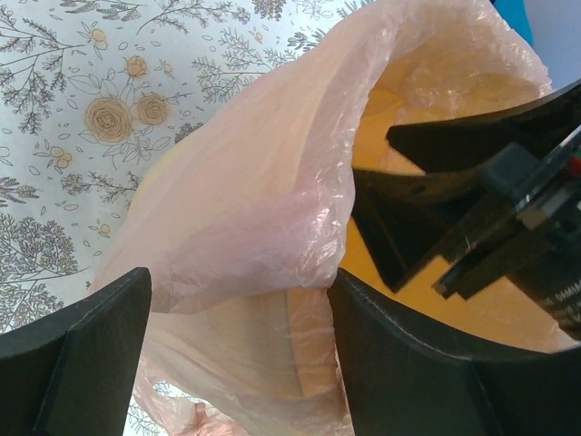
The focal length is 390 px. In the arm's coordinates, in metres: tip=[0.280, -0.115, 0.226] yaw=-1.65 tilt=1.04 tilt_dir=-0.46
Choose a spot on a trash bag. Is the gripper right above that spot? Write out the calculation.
Trash bag: at (259, 182)
Going straight down, the gripper lands at: (240, 271)
Offset right in the picture ~ -0.009 m (as if seen from straight overhead; perspective puts the point's pixel right of the landing spot)
Offset up in the picture ~ 0.030 m
Picture right, in the arm's axes = (cos(yaw), sin(yaw)) = (cos(-1.65), sin(-1.65)) = (-0.079, -0.997)
Picture up, in the arm's axes = (-sin(yaw), cos(yaw)) = (0.997, -0.079)
Move = offset right * picture right + offset up * picture up = -0.009 * (-0.079, -0.997) + 0.030 * (0.997, -0.079) = (0.031, 0.007) m
Target = tip + move = (0.280, -0.115) + (0.031, 0.007) = (0.311, -0.108) m
Distance to move = sqrt(0.031**2 + 0.007**2) = 0.032 m
Lined up (within 0.02 m)? 0.032 >= 0.02, so no
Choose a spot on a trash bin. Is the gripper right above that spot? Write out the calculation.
Trash bin: at (495, 313)
Going straight down, the gripper lands at: (240, 271)
Offset right in the picture ~ 0.171 m
Offset up in the picture ~ -0.031 m
Picture right, in the arm's axes = (cos(yaw), sin(yaw)) = (cos(-1.65), sin(-1.65)) = (-0.079, -0.997)
Picture up, in the arm's axes = (-sin(yaw), cos(yaw)) = (0.997, -0.079)
Move = offset right * picture right + offset up * picture up = 0.171 * (-0.079, -0.997) + (-0.031) * (0.997, -0.079) = (-0.044, -0.168) m
Target = tip + move = (0.280, -0.115) + (-0.044, -0.168) = (0.236, -0.283) m
Distance to move = sqrt((-0.044)**2 + (-0.168)**2) = 0.174 m
Lined up (within 0.02 m)? 0.174 >= 0.02, so no
